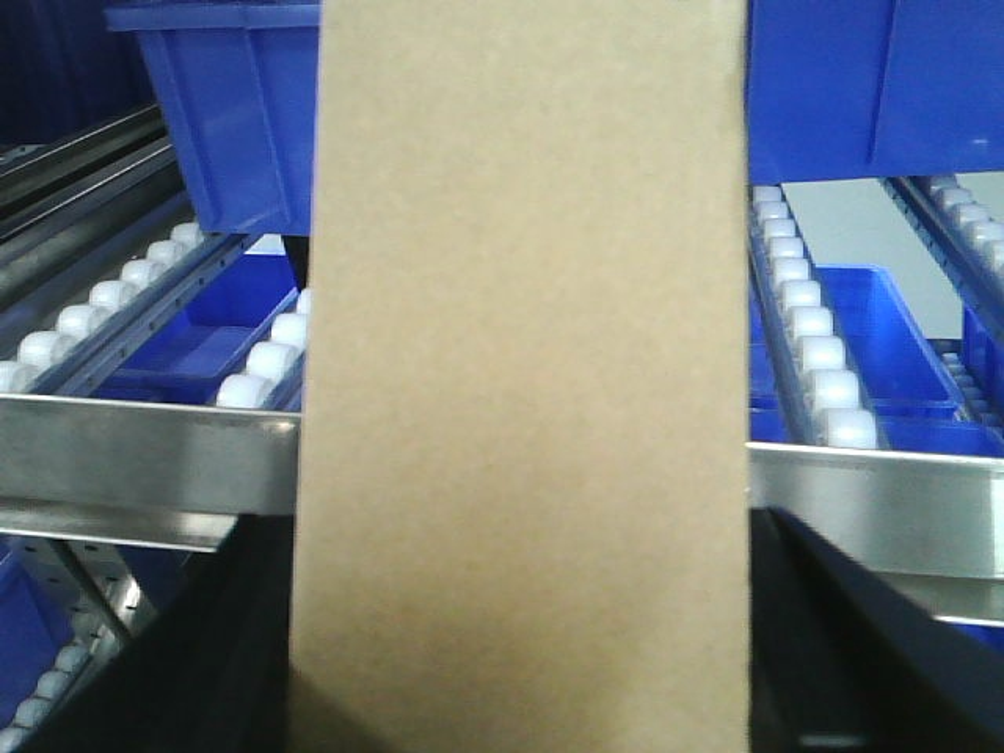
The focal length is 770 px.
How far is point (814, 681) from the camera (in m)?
0.078
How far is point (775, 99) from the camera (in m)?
0.591
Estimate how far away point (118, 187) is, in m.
0.662
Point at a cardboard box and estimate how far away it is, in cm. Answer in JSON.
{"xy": [526, 360], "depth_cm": 8.6}
